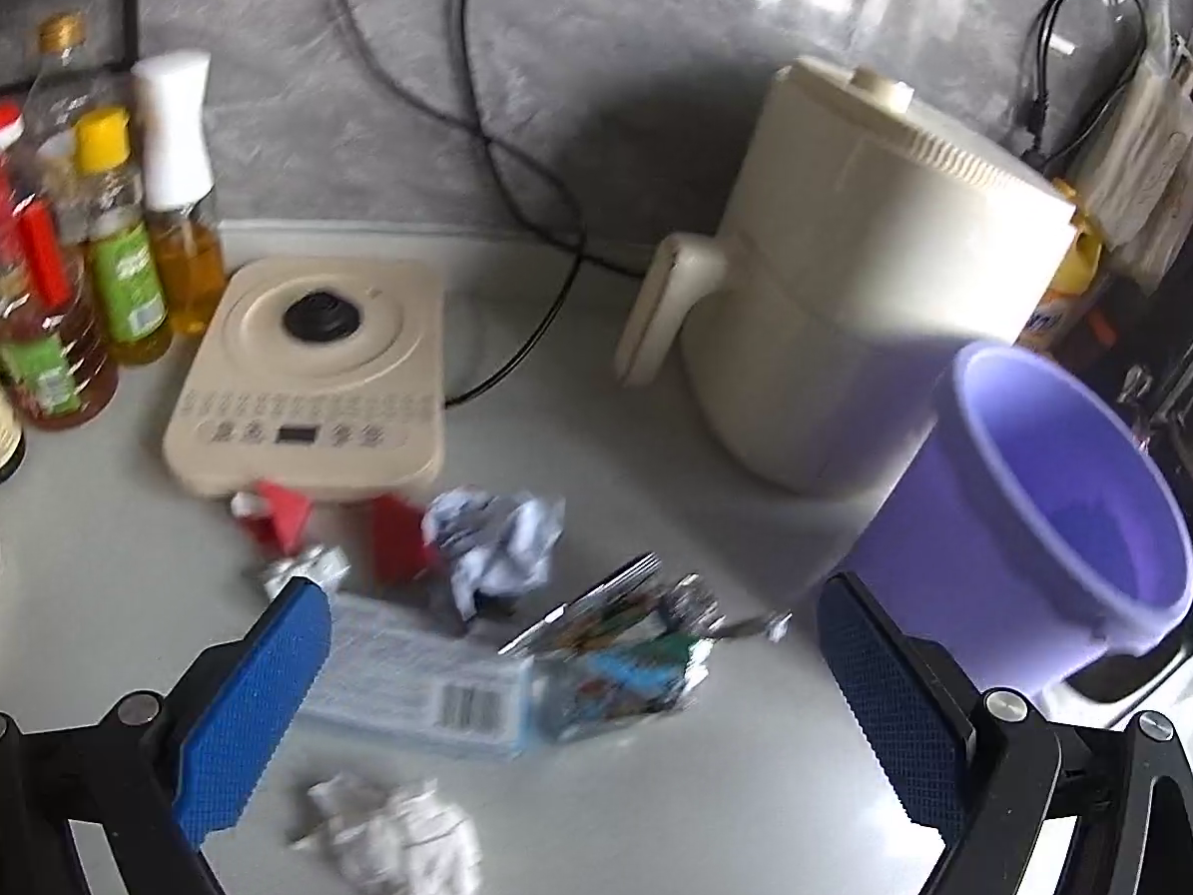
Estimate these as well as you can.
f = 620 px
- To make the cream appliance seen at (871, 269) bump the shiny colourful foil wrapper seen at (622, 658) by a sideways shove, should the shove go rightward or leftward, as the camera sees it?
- leftward
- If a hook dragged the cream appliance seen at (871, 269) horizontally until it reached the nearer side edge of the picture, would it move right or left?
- right
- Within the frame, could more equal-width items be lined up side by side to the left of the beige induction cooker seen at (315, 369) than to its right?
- no
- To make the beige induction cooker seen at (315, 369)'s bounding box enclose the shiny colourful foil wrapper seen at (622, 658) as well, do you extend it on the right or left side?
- right
